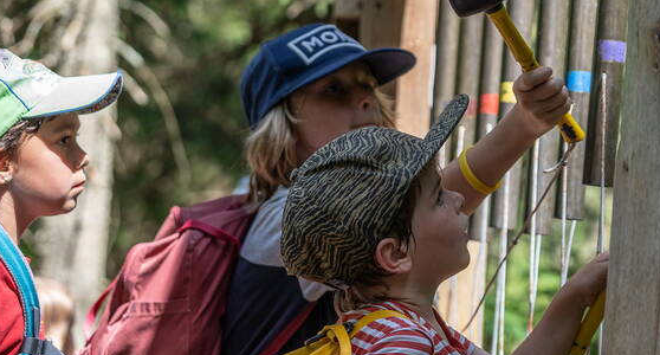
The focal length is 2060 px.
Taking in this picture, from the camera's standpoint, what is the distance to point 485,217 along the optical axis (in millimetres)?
6789

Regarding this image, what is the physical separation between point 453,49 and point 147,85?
39.6ft

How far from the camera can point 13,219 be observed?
199 inches

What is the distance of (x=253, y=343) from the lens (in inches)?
215

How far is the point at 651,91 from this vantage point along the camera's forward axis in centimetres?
376

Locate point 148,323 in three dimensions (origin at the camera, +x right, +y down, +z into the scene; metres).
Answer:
(-0.49, 0.40, 5.56)

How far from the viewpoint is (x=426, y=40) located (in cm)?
820

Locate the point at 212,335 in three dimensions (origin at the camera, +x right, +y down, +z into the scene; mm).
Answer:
(-316, 424, 5518)

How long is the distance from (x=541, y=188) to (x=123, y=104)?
43.1 ft

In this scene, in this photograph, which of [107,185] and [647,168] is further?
[107,185]

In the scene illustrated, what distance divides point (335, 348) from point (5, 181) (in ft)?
4.48

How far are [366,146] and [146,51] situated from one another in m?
15.8

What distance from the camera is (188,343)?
5.48 m

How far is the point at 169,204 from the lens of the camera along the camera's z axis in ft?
69.9

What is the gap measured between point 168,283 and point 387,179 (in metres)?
1.69

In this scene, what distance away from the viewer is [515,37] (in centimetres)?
450

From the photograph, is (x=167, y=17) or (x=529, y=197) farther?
(x=167, y=17)

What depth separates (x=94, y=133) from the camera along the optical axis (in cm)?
1455

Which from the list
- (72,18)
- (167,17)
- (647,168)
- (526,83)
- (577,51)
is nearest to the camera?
(647,168)

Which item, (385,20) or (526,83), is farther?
(385,20)

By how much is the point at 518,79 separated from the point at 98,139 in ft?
32.8

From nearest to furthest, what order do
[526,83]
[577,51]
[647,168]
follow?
1. [647,168]
2. [526,83]
3. [577,51]

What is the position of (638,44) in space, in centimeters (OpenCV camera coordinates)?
(57, -25, 384)
